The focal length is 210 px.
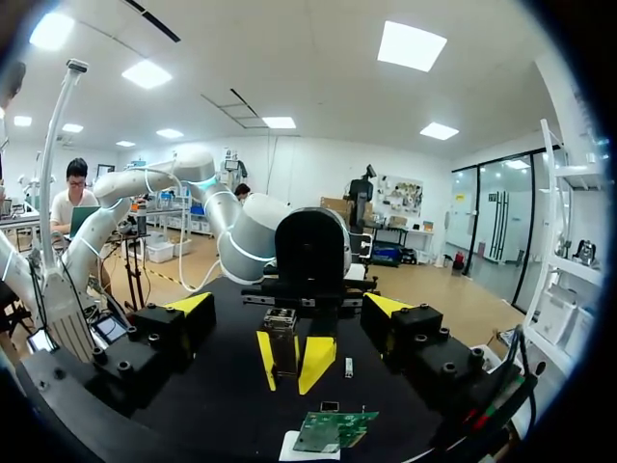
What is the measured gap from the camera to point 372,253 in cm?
357.1

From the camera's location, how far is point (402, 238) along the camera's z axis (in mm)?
3806

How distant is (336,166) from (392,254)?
2108 millimetres

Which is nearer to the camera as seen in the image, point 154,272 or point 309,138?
point 154,272

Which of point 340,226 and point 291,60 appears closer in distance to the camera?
point 340,226

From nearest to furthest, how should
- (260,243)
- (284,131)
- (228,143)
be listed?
1. (260,243)
2. (284,131)
3. (228,143)

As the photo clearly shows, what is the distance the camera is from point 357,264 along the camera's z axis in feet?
7.668

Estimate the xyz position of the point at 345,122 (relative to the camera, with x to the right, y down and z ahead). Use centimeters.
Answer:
(88.9, -177.1, 314.2)

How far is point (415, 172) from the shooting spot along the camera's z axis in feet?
12.361

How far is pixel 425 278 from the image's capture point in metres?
2.801

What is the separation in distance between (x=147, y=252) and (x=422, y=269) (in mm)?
4684

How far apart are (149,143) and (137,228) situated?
497.9 centimetres

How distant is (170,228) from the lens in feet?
14.730

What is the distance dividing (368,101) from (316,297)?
2.977 meters

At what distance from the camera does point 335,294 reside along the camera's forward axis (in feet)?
0.596

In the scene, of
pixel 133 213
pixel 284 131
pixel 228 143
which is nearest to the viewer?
pixel 133 213

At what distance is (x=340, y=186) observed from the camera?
161.59 inches

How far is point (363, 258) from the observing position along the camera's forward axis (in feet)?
10.547

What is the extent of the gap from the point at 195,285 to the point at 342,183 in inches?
130.95

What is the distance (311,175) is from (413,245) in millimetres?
2695

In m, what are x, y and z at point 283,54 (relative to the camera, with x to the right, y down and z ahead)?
(-0.109, -1.760, 1.566)

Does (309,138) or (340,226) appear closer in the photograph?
(340,226)

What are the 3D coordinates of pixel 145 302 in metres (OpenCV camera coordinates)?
(-1.435, 0.756, 1.459)
